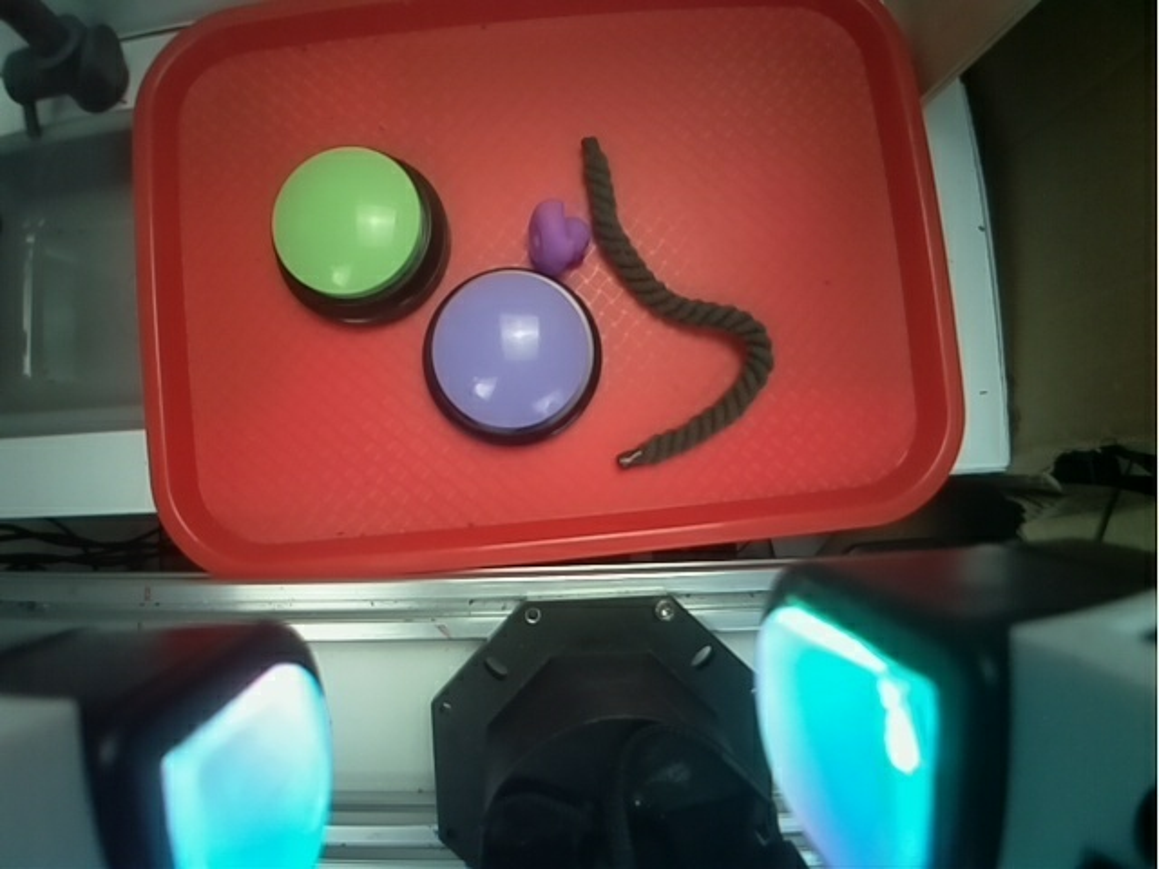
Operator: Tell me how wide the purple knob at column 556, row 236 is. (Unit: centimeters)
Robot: I'd say 2.9cm.
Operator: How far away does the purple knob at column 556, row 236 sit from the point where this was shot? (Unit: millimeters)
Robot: 273mm, roughly.
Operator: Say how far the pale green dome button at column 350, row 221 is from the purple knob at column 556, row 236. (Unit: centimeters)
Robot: About 9.4cm apart.
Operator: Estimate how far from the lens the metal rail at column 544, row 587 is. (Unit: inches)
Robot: That's 11.1in.
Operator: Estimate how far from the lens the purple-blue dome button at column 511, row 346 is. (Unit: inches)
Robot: Looks like 10.5in.
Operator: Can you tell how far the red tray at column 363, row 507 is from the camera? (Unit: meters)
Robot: Estimated at 0.298m.
